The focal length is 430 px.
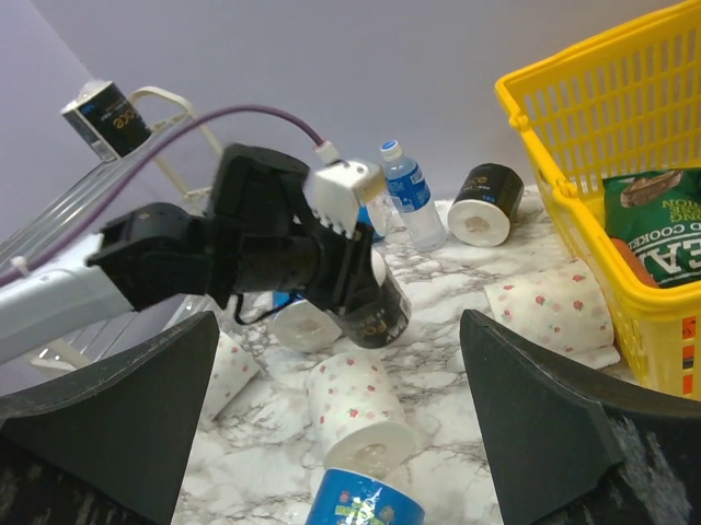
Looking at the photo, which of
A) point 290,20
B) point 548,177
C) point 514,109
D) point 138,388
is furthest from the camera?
point 290,20

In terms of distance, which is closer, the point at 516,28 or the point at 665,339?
the point at 665,339

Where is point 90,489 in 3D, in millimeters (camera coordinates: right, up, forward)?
(-48, -41, 78)

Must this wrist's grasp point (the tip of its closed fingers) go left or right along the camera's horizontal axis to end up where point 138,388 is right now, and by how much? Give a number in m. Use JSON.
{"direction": "left", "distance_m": 0.042}

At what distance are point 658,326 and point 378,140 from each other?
2.068 ft

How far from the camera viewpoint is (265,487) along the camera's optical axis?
0.572 m

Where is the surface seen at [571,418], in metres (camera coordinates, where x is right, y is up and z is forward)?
(0.037, -0.026, 0.073)

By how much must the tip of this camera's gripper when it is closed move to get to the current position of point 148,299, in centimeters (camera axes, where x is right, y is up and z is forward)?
(-15.6, -0.7, 18.9)

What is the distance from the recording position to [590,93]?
0.596 m

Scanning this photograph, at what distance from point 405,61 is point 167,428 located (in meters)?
0.725

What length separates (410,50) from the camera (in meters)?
0.698

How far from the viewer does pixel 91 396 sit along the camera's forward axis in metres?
0.079

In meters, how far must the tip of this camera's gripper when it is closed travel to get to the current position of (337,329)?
0.551

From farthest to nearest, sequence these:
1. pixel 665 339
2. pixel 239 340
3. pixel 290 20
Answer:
pixel 239 340
pixel 290 20
pixel 665 339

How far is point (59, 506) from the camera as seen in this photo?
0.072 meters

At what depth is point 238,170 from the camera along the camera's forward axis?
32.6cm

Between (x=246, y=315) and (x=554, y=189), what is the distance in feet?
2.135

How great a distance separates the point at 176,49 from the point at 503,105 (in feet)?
2.103

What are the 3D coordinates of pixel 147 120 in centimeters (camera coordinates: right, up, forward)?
(-43.9, 30.7, 90.9)

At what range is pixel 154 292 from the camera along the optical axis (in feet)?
1.104

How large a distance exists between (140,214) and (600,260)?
35.9 cm

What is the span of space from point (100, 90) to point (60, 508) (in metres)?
0.770

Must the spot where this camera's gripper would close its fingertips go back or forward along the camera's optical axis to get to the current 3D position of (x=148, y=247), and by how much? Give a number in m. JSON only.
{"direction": "forward", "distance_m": 0.171}

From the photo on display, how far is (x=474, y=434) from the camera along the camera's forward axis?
505mm

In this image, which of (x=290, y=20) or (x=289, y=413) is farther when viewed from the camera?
(x=290, y=20)

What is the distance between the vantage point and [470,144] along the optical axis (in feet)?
2.562

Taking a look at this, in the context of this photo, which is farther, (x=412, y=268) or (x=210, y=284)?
(x=412, y=268)
